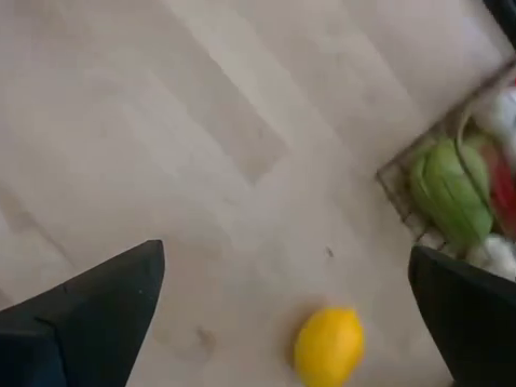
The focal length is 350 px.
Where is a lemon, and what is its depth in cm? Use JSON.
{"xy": [328, 345], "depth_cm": 27.5}
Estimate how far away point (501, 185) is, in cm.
33.6
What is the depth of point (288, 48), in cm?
32.1
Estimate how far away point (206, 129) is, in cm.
29.5
